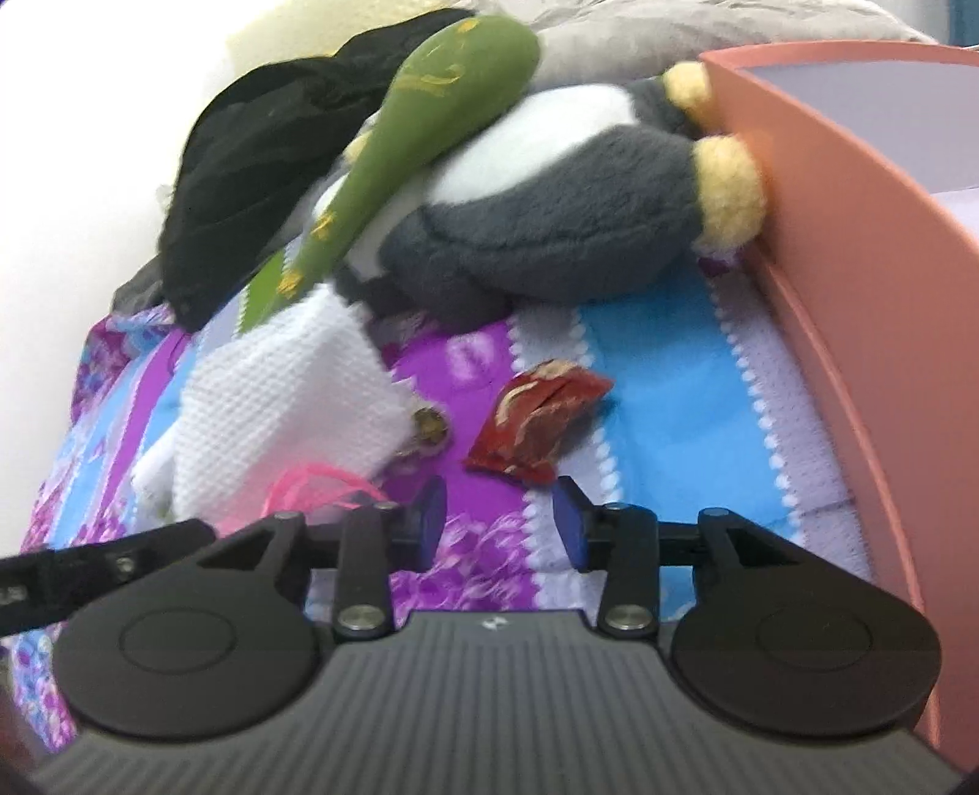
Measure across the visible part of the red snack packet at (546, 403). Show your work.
Physical size ≈ 6.6 cm
Edge pixels: (502, 476), (572, 363)
Size in pixels = √((572 - 502)² + (476 - 363)²) = 133 px
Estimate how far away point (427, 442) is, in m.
0.234
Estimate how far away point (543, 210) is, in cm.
19.3
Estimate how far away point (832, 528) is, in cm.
13.2
